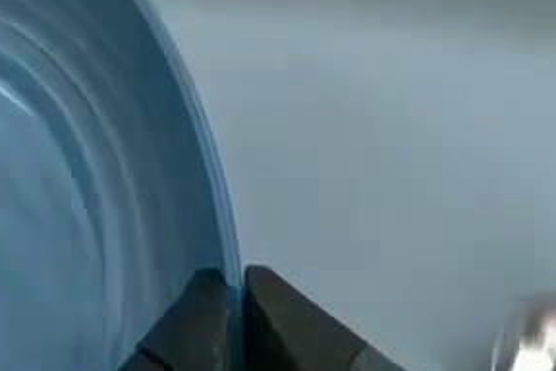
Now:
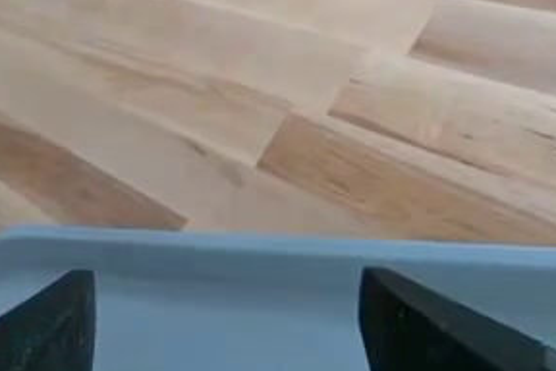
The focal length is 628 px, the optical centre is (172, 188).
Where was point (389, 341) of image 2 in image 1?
on the gripper
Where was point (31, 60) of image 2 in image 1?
out of view
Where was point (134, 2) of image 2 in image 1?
out of view
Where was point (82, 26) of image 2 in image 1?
out of view
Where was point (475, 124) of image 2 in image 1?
out of view
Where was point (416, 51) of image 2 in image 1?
out of view
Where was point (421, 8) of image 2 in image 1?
out of view
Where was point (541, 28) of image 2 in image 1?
out of view
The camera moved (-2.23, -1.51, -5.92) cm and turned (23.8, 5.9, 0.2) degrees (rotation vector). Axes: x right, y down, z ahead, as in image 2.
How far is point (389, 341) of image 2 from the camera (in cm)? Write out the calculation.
Match in image 1: it moves with the camera, so can't triangulate
Depth: about 9.3 cm
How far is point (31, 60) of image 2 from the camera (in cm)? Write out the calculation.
Match in image 1: out of view, so can't triangulate
Depth: about 51.2 cm
